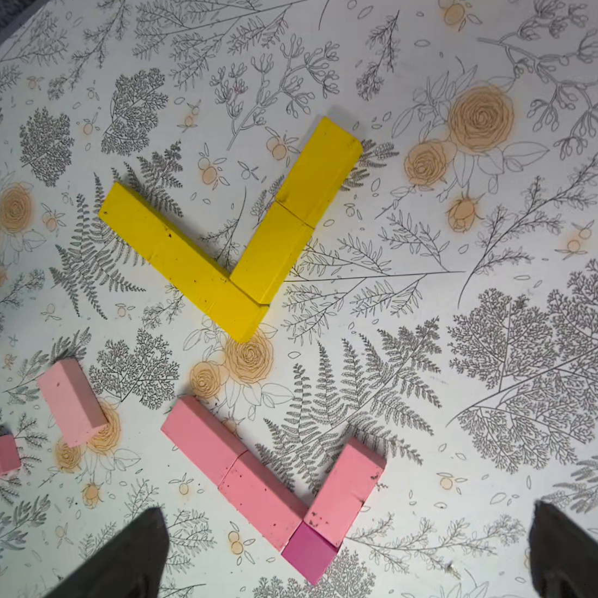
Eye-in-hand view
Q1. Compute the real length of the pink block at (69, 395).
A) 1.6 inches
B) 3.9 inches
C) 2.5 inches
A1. C

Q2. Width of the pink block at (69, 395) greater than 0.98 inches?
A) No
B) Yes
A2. B

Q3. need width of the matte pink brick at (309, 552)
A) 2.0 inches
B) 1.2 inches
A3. B

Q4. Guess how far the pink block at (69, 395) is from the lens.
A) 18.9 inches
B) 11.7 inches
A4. B

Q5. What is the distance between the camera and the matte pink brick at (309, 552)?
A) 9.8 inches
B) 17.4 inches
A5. A

